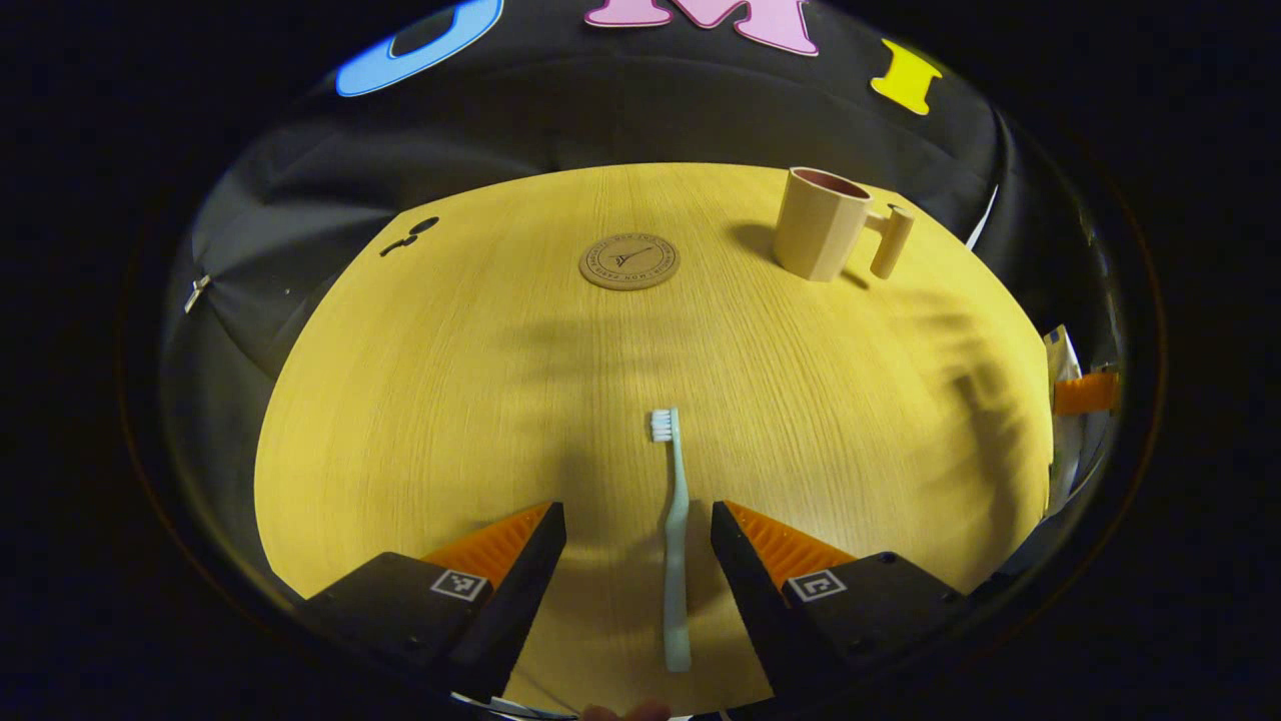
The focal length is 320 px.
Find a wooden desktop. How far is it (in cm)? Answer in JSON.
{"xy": [450, 380], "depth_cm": 20.7}
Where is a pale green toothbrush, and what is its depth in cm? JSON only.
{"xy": [674, 531], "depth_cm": 14.3}
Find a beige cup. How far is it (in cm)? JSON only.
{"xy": [821, 222], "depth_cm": 20.1}
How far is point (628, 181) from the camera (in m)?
0.41
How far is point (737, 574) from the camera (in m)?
0.09
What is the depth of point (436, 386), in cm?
20.4
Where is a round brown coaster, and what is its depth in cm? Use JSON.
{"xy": [627, 261], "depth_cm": 27.8}
